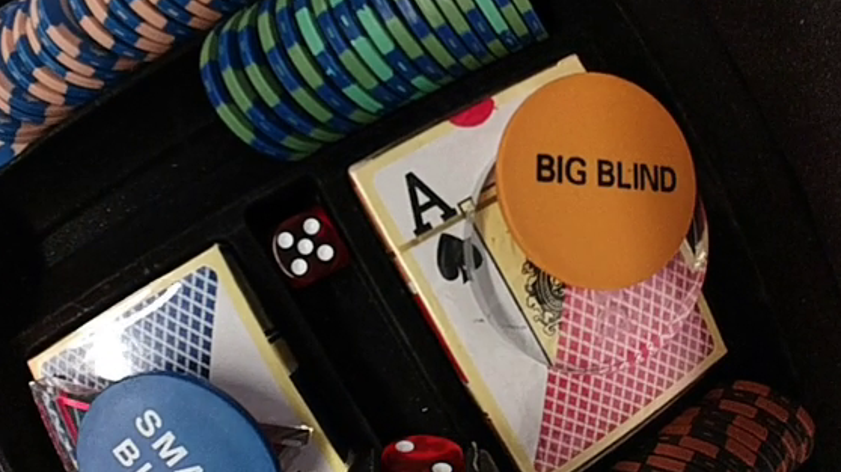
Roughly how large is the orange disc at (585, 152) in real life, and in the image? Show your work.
True span ≈ 4.7 cm
Edge pixels: (558, 80), (634, 282)
Span in the image = √((634 − 558)² + (282 − 80)²) = 216 px
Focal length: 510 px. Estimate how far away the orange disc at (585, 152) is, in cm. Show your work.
Depth = focal length × true span ÷ span in the image = 510 × 4.7 ÷ 216 = 11.1 cm
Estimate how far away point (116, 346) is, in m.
0.10
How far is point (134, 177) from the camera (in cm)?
12.3
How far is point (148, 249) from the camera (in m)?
0.12
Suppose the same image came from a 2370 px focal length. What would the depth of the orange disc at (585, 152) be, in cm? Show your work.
Depth = focal length × true span ÷ span in the image = 2370 × 4.7 ÷ 216 = 51.6 cm
